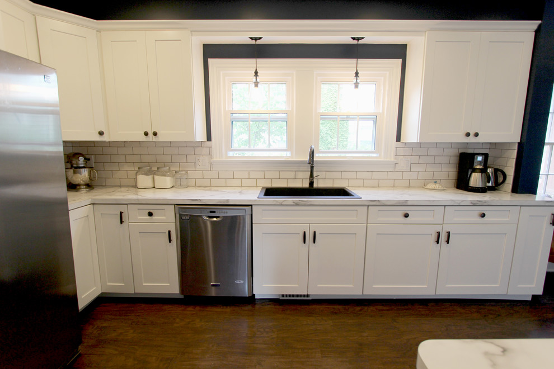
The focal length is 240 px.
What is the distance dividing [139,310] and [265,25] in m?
2.64

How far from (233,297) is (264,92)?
2.02 metres

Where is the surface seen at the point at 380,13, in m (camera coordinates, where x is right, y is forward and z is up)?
(0.94, 2.22, 1.56)

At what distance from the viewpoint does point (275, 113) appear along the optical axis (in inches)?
100

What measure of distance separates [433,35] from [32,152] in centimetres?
293

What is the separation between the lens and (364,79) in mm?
2494

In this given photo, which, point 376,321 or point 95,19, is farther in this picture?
point 95,19

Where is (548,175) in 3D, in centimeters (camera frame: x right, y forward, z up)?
(274, 246, 9)

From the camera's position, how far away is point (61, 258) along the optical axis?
1417mm

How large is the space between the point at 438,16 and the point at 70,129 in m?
3.39

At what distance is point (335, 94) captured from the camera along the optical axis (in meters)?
2.54

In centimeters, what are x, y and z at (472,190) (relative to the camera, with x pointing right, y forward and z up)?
(184, 228, -6)

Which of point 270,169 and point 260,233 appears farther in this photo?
point 270,169

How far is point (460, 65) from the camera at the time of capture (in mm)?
2090

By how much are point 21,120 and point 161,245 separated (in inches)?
47.9

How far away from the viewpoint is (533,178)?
2.20 metres

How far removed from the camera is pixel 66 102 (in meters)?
2.01

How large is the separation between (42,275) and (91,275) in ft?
2.52

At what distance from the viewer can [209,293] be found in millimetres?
2057

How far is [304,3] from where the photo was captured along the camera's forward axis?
219cm

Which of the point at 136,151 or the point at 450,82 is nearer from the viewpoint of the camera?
the point at 450,82
